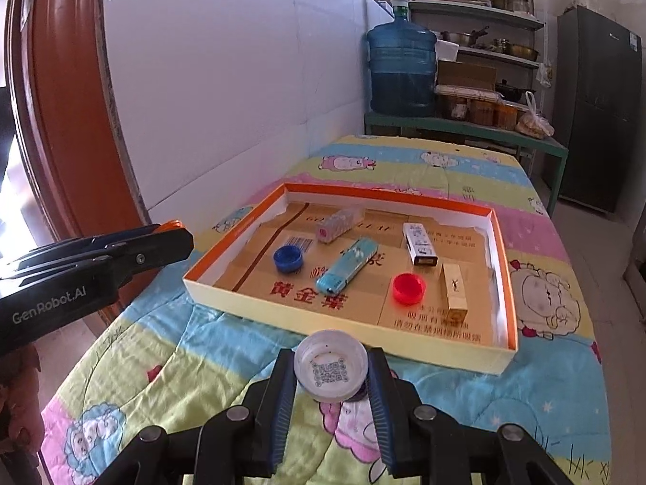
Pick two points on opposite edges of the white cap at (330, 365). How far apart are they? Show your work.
Physical size ≈ 3.1 cm
Opposite edges: (329, 403), (332, 329)
Apparent size = √((332 - 329)² + (403 - 329)²) = 74 px
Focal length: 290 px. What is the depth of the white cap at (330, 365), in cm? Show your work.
Distance = focal length · physical size / apparent size = 290 · 3.1 / 74 = 12.1 cm
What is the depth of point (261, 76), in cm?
41.9
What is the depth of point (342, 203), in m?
0.408
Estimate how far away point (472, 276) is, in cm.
28.3
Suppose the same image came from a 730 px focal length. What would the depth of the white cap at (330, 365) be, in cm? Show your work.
Distance = focal length · physical size / apparent size = 730 · 3.1 / 74 = 30.6 cm
